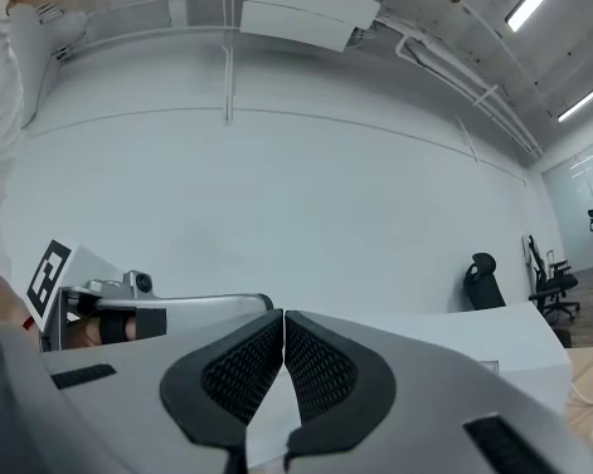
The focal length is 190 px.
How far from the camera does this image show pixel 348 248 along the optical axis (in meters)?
0.96

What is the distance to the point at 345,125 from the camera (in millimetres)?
1149

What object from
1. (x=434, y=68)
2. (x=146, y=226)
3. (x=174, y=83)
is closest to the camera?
(x=146, y=226)

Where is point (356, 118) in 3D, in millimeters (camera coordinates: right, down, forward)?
(450, -844, 1199)

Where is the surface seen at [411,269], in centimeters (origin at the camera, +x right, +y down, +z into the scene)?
(67.4, 20.3, 104.7)

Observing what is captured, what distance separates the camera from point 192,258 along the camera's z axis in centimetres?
75.0

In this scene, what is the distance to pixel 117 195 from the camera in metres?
0.69

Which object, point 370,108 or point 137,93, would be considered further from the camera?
point 370,108

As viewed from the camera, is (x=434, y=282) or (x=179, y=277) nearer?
(x=179, y=277)

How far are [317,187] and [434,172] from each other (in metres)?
1.10

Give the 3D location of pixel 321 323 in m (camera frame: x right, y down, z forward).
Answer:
(0.013, 0.044, 0.093)

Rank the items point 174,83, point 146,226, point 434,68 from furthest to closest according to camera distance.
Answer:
point 434,68
point 174,83
point 146,226

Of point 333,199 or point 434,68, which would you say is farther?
point 434,68

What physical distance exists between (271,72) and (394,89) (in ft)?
4.21

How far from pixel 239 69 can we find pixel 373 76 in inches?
52.24

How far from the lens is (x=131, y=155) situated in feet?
2.43

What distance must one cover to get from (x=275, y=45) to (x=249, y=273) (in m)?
1.91

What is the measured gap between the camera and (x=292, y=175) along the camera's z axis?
0.95 m

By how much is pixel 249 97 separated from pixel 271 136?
0.35m

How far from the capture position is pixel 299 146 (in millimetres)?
1006

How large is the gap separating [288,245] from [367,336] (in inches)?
31.49

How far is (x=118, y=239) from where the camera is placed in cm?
66.7

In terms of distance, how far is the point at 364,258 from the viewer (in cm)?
97.3
